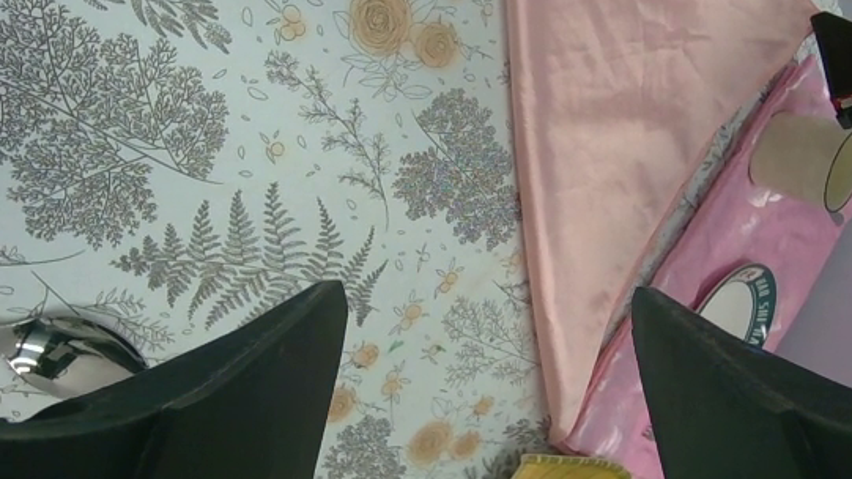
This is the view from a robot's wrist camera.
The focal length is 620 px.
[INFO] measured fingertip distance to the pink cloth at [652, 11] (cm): 40
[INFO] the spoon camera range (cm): 29
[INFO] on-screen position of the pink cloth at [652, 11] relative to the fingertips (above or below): above
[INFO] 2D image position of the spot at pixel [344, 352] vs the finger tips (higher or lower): lower
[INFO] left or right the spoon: left
